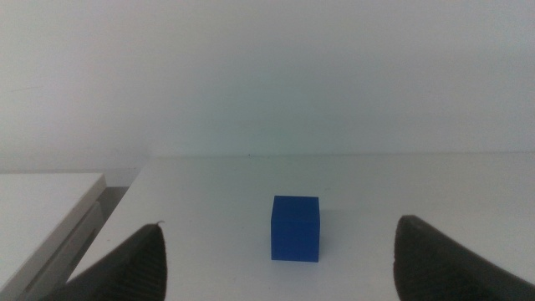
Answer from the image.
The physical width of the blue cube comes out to 4.9 cm.
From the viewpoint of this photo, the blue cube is 38.4 cm away.
